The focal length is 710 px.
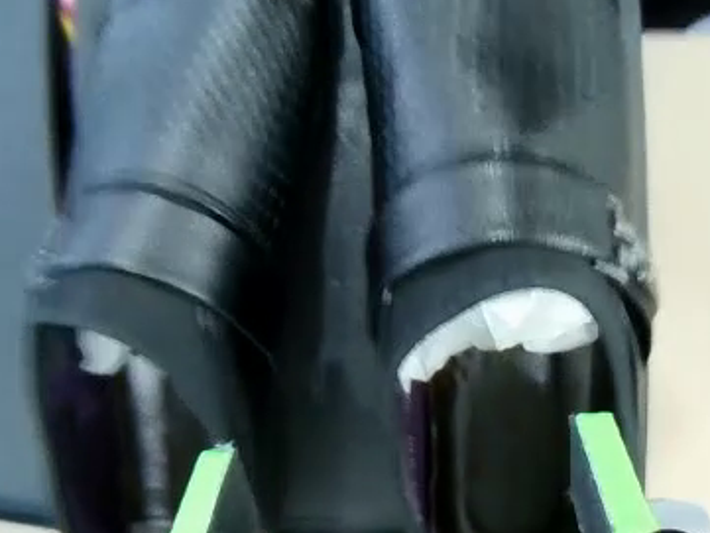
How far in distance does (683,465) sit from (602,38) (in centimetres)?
22.0

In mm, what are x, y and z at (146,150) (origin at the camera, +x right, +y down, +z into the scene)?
(-56, -31, 185)

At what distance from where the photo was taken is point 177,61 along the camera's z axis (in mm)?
198

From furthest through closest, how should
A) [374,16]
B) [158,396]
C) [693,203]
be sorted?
[693,203], [158,396], [374,16]

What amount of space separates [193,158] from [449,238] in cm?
7.4

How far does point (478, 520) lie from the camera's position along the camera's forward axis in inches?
7.34

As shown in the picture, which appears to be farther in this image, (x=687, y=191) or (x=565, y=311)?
(x=687, y=191)

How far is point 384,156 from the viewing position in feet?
0.613

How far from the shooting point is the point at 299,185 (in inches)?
8.59

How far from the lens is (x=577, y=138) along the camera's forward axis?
0.174 metres

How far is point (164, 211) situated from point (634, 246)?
0.390 ft

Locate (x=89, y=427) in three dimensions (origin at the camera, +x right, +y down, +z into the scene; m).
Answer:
(-0.092, 0.055, 0.231)

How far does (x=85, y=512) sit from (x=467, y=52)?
0.188 metres

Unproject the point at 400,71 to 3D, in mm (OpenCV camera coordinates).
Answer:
(12, -53, 188)

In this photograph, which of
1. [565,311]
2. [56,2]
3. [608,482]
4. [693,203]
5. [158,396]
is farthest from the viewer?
[693,203]

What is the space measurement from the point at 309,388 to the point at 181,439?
5.5 centimetres

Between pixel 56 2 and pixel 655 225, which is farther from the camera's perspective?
pixel 655 225

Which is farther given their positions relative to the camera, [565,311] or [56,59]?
[56,59]

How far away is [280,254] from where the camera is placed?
0.209 metres

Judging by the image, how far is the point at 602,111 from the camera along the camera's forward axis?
18.3 centimetres

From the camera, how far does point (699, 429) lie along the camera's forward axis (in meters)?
0.310

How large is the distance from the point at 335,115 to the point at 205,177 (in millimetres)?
77

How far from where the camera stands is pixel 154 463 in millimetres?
241
